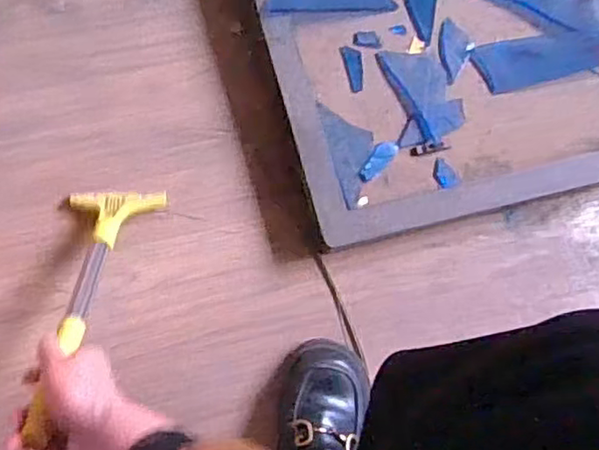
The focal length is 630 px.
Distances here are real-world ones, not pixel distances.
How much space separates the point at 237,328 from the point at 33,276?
0.720ft

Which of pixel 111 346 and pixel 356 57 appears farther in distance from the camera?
pixel 356 57

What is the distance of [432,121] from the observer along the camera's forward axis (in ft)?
2.327

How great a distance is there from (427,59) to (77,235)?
1.402 feet

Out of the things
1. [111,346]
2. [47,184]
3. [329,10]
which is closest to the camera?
[111,346]

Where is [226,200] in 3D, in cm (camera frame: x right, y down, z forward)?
(-7.9, -2.6, 66.4)

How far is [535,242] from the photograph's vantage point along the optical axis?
70.8 cm

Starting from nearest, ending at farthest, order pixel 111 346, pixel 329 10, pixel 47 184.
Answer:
pixel 111 346 < pixel 47 184 < pixel 329 10

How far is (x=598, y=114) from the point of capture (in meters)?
0.733

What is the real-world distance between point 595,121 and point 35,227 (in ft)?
2.015

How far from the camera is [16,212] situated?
623mm

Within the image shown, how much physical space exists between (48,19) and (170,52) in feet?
0.434

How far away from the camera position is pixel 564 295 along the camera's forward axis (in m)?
0.701

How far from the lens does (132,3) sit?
0.689 metres

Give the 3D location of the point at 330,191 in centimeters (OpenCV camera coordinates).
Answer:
(3.0, -3.4, 65.4)

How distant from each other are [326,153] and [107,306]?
0.889 feet

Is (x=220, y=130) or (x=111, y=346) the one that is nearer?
(x=111, y=346)

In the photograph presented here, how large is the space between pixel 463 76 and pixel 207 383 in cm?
43.6

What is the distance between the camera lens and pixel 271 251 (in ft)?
2.198

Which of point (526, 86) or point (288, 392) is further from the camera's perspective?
point (526, 86)

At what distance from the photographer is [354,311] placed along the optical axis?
2.215 ft

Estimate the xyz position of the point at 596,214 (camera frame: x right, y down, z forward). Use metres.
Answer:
(0.328, -0.011, 0.736)

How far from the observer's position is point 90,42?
2.192 ft
